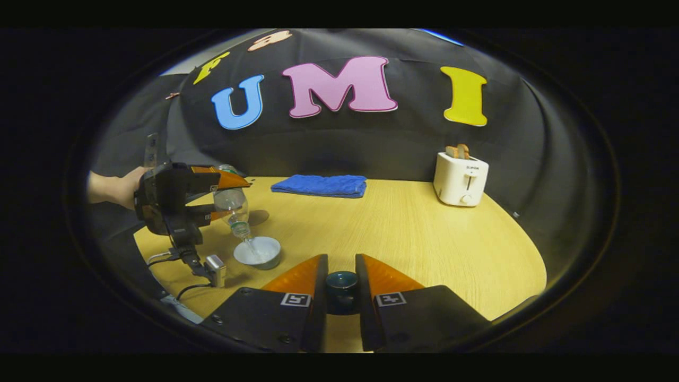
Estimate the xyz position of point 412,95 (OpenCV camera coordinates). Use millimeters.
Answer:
(225, -383, 333)

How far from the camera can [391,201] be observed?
0.45m

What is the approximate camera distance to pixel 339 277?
0.365 ft

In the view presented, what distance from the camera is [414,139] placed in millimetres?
460

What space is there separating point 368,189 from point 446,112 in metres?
0.43

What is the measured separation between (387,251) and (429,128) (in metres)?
0.46

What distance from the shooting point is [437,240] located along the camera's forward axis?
0.28 metres

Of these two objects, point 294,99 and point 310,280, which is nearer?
point 310,280

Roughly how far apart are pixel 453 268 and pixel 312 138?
61.5 cm

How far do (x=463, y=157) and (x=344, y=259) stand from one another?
0.47 metres

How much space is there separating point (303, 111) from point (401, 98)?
0.34 meters

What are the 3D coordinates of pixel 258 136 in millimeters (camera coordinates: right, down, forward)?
(-361, -336, 574)

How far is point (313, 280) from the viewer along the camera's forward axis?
95 mm

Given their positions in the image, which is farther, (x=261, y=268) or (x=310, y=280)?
(x=261, y=268)

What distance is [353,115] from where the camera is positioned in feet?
1.47

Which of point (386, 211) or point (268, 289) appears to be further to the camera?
point (386, 211)

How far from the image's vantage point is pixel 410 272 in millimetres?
216

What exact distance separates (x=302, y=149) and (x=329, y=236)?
0.44 m

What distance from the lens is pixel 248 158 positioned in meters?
0.68

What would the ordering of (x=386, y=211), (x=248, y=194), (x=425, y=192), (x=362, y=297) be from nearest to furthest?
1. (x=362, y=297)
2. (x=386, y=211)
3. (x=425, y=192)
4. (x=248, y=194)

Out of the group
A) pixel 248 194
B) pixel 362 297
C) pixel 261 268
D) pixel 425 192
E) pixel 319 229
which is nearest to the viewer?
pixel 362 297

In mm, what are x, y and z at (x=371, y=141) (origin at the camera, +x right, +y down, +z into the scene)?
(110, -244, 514)

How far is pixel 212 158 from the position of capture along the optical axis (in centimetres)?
68.2
